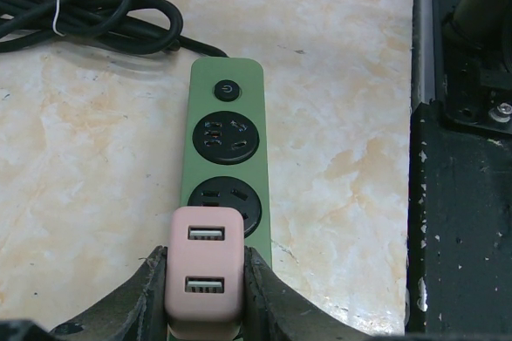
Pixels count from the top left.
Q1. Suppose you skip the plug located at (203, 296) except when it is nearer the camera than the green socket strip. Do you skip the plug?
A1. No

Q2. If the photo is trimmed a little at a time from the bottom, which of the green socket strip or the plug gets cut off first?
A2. The plug

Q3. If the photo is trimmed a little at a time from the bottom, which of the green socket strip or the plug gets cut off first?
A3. The plug

